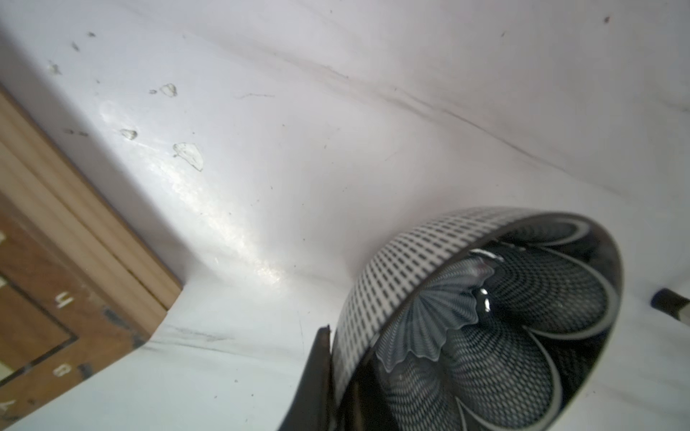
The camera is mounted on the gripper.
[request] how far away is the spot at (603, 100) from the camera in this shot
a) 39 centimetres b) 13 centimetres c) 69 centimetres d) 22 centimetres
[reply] b
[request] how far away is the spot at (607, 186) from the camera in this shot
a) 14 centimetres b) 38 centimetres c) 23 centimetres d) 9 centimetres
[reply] a
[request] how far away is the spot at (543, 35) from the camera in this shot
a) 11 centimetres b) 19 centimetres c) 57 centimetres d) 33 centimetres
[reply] a
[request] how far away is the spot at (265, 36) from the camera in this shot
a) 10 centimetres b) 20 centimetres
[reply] a
